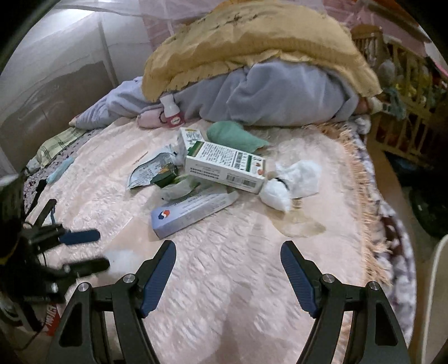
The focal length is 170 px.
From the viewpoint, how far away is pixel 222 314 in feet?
0.42

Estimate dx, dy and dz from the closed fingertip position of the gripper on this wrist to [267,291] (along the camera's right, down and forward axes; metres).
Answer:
(0.036, 0.046, 0.006)

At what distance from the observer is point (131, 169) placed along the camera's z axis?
377mm

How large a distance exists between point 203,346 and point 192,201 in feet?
0.57

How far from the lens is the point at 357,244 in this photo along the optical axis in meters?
0.14

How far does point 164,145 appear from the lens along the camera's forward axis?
0.41 meters

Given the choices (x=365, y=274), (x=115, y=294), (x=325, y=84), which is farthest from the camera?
(x=325, y=84)

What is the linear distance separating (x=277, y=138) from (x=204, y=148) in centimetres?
15.9

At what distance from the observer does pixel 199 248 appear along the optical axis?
0.630 ft

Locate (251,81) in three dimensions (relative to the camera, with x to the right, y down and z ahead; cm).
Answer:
(4.6, -20.9, 25.7)

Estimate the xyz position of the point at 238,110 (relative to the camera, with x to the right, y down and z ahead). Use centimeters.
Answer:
(2.5, -16.9, 30.1)

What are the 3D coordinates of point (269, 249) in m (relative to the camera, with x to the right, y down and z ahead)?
(0.045, 0.053, 0.169)

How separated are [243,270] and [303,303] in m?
0.09

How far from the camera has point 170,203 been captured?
0.24m

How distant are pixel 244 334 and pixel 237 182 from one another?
173 millimetres

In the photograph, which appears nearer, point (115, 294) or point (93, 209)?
point (115, 294)

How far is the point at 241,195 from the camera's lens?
0.24m

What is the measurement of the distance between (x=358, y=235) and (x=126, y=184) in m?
0.41

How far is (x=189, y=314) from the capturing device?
132mm

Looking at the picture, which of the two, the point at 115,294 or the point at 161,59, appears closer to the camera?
the point at 115,294

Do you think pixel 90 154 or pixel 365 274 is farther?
pixel 90 154

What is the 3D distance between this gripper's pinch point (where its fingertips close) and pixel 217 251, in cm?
5.9

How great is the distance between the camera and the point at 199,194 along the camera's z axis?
0.772ft

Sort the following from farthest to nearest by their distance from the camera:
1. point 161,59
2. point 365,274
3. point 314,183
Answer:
1. point 161,59
2. point 314,183
3. point 365,274

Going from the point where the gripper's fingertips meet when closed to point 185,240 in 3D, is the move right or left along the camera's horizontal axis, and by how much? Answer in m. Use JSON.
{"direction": "left", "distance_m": 0.050}

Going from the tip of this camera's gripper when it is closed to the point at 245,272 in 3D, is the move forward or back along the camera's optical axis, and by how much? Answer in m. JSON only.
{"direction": "forward", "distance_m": 0.027}
